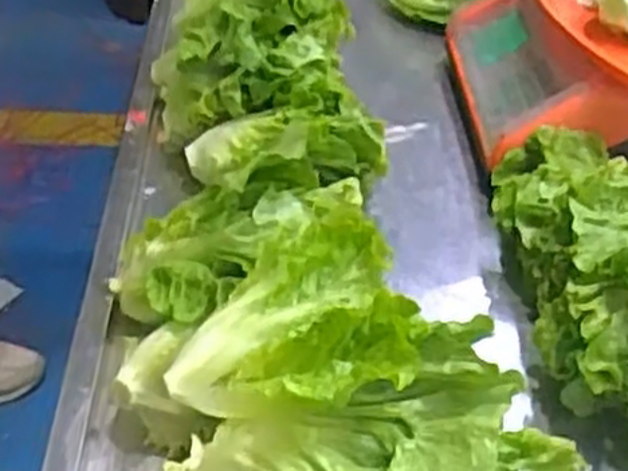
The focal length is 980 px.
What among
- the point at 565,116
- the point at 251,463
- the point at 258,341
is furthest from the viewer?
the point at 565,116

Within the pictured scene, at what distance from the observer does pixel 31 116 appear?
7.791 feet

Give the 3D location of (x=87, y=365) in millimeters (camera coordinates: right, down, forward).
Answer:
(-136, 78, 601)

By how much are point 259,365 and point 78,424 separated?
0.129 m

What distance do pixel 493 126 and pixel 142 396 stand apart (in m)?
0.391

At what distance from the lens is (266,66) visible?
0.740m

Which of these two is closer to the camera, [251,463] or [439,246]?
[251,463]

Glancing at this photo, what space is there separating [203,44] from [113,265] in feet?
0.657

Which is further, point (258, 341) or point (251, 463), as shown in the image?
point (258, 341)

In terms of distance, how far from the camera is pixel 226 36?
0.762m

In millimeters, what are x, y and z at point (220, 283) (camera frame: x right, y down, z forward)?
(-54, 28, 573)

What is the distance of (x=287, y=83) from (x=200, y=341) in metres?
0.275

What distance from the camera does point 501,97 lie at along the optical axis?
85.9cm

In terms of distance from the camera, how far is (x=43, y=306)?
6.625 ft

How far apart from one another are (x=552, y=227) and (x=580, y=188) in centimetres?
3.7

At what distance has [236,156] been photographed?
0.744m

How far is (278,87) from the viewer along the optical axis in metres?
0.750

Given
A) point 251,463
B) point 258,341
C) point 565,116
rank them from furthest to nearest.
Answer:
point 565,116 > point 258,341 > point 251,463

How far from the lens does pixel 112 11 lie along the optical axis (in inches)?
108.77

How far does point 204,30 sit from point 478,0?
0.320 meters

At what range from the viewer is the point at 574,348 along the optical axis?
582 mm

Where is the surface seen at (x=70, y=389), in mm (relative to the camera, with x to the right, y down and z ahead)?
(-141, 90, 583)
